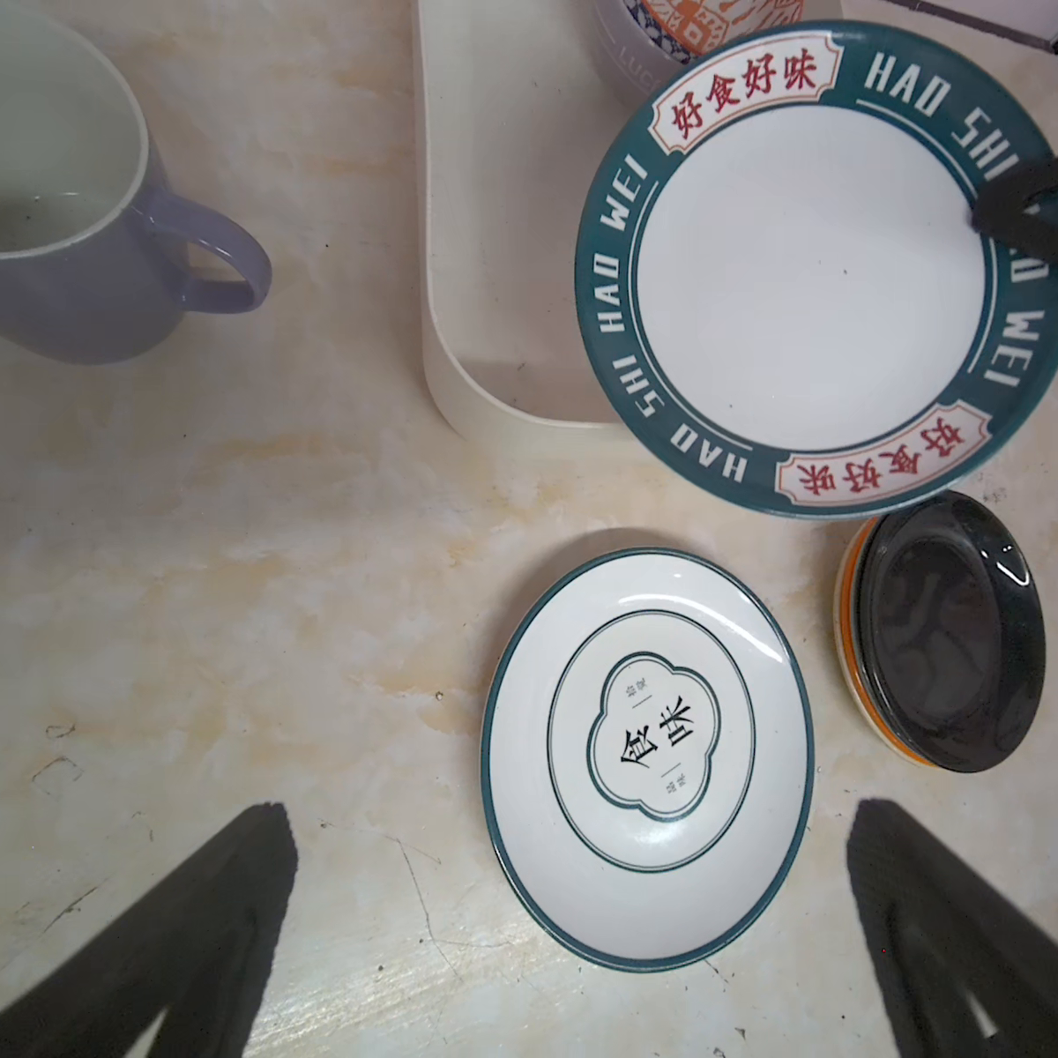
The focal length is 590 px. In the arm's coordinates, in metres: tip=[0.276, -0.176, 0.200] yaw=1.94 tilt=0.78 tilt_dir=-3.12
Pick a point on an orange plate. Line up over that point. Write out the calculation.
Orange plate: pixel (844, 631)
Where the gripper would land: (422, 736)
Error right in the picture ≈ 0.233 m
Error up in the picture ≈ 0.046 m
Picture right, in the arm's axes = (cos(yaw), sin(yaw)) = (cos(1.94), sin(1.94)) = (-0.361, 0.933)
Picture up, in the arm's axes = (-sin(yaw), cos(yaw)) = (-0.933, -0.361)
Move = error right * picture right + error up * picture up = 0.233 * (-0.361, 0.933) + 0.046 * (-0.933, -0.361) = (-0.127, 0.201) m
Goal = tip + move = (0.276, -0.176) + (-0.127, 0.201) = (0.149, 0.025) m
Length of the move = sqrt((-0.127)^2 + 0.201^2) = 0.238 m
Already lined up (within 0.02 m)? 0.238 >= 0.02, so no
